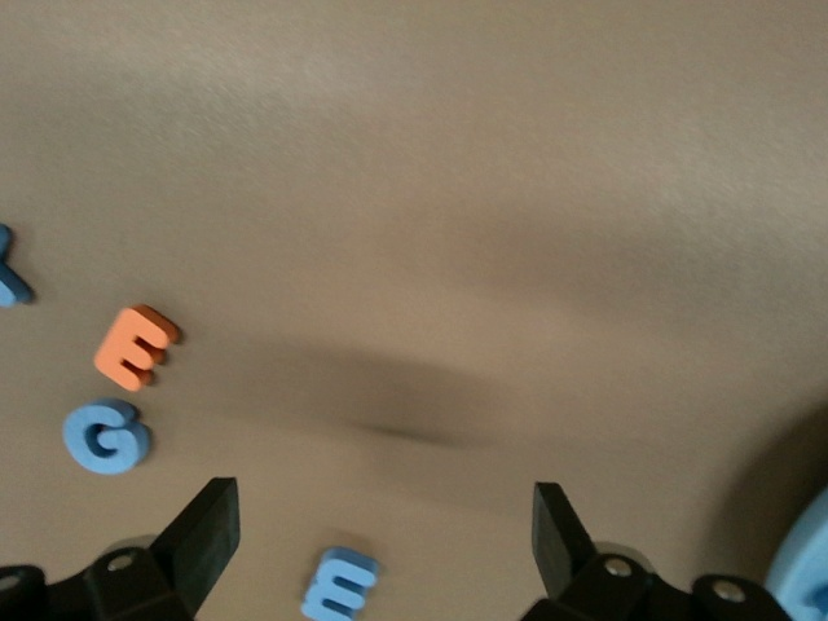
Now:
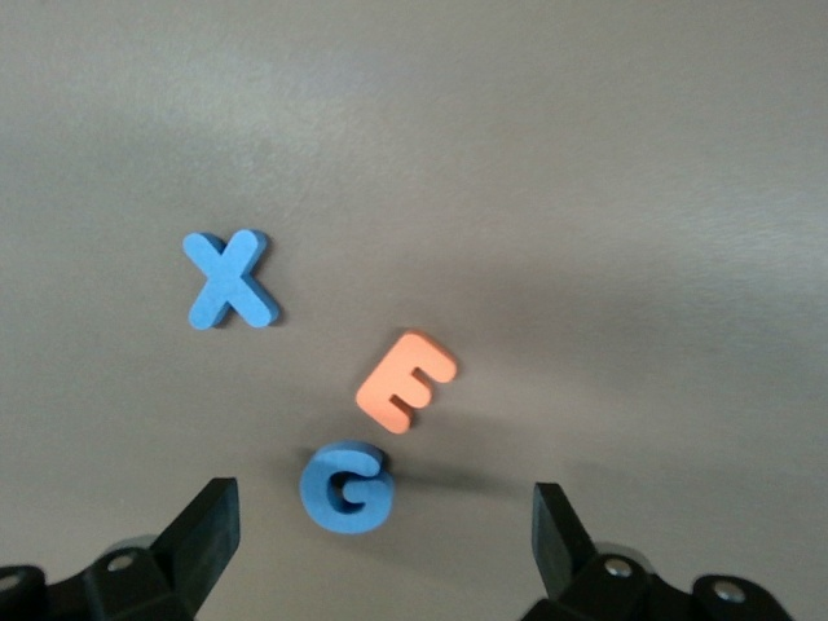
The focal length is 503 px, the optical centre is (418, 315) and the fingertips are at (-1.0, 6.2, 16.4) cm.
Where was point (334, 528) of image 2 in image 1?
[96, 469]
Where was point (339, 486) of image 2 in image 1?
[94, 435]
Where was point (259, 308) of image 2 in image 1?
[4, 291]
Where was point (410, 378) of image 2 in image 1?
[134, 345]
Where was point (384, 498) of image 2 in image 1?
[132, 444]
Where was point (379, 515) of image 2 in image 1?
[130, 457]
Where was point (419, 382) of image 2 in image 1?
[141, 348]
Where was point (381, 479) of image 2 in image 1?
[128, 429]
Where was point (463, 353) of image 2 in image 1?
[185, 322]
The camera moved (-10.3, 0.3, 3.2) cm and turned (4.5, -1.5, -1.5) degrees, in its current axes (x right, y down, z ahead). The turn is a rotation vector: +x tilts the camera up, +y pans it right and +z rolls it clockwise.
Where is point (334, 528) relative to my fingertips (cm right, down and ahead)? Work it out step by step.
Same point in image 1: (96, 469)
Lens distortion: small
With the camera's turn undone = (96, 469) rotated by (-4.5, 1.5, 1.5) degrees = (102, 502)
Disparity in x = 102 − 334 = -232 px
Pixels from centre = 102 − 418 = -316 px
Depth = (focal length × move right − pixels from centre × move ahead) ÷ disparity = (503 × (-10.3) − (-316) × 3.2) ÷ (-232) = (-5180.9 − (-1011.2)) ÷ (-232) = -4169.7 ÷ (-232) = 18.0 cm
Right of the camera = (x − centre x) × depth ÷ focal length = (334 − 418) × 18.0 ÷ 503 = -3.0 cm
Down from the camera = (y − centre y) × depth ÷ focal length = (528 − 315) × 18.0 ÷ 503 = 7.6 cm
Offset = (right, down, depth) − fingertips = (-3.0, 7.6, 18.0) − (-1.0, 6.2, 16.4) = (-2.0, 1.4, 1.6) cm
Would the fingertips close on that exact spot? maybe
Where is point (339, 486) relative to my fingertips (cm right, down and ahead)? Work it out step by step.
Same point in image 1: (94, 435)
Lens distortion: small
With the camera's turn undone = (94, 435) rotated by (-4.5, 1.5, 1.5) degrees = (102, 467)
Disparity in x = 102 − 339 = -237 px
Pixels from centre = 102 − 418 = -316 px
Depth = (focal length × move right − pixels from centre × move ahead) ÷ disparity = (503 × (-10.3) − (-316) × 3.2) ÷ (-237) = (-5180.9 − (-1011.2)) ÷ (-237) = -4169.7 ÷ (-237) = 17.6 cm
Right of the camera = (x − centre x) × depth ÷ focal length = (339 − 418) × 17.6 ÷ 503 = -2.8 cm
Down from the camera = (y − centre y) × depth ÷ focal length = (486 − 315) × 17.6 ÷ 503 = 6.0 cm
Offset = (right, down, depth) − fingertips = (-2.8, 6.0, 17.6) − (-1.0, 6.2, 16.4) = (-1.8, -0.2, 1.2) cm
Would the fingertips close on that exact spot? maybe
